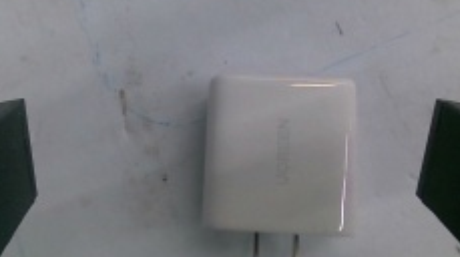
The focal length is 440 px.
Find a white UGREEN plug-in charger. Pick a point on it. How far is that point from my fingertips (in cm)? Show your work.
Where the fingertips would meet: at (224, 143), depth ≈ 11.4 cm
White UGREEN plug-in charger: at (280, 145), depth ≈ 13.3 cm
Ahead = object depth − fingertip depth = 13.3 − 11.4 = 1.9 cm
Right of the fingertips ≈ 1.9 cm
Down from the fingertips ≈ 0.2 cm
Distance = √(ahead² + right² + down²) = √(1.9² + 1.9² + 0.2²) = 2.7 cm
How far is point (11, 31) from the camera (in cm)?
17.9
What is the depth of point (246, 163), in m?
0.134
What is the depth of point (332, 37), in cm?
16.6
